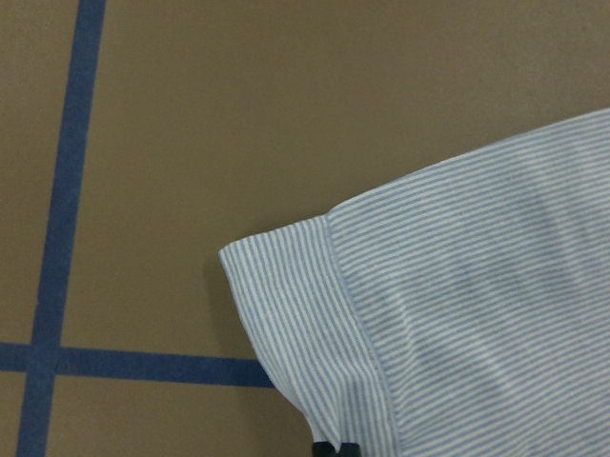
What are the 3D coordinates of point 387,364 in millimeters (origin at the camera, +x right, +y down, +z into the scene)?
(30, 48, 161)

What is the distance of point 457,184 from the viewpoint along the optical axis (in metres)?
0.178

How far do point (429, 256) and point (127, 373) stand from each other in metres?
0.121

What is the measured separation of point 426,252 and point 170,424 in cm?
11.5

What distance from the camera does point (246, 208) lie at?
6.74 inches

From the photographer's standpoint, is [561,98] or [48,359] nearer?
[48,359]

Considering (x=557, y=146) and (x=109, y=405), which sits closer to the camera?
(x=109, y=405)

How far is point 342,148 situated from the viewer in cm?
17.7

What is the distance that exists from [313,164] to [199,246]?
2.14 inches

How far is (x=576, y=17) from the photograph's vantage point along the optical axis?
194 mm

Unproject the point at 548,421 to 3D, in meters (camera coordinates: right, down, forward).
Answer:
(0.093, 0.073, 0.170)

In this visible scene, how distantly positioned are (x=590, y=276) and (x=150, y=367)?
176 mm

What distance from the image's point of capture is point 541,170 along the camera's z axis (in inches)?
7.16

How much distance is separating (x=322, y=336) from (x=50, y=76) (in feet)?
0.464

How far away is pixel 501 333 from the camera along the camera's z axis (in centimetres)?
17.3

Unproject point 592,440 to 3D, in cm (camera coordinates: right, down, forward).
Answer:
(11.2, 8.2, 17.1)

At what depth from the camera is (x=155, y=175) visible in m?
0.168

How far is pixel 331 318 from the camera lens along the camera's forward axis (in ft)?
0.538

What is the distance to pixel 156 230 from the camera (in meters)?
0.167

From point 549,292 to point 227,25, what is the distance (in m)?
0.167
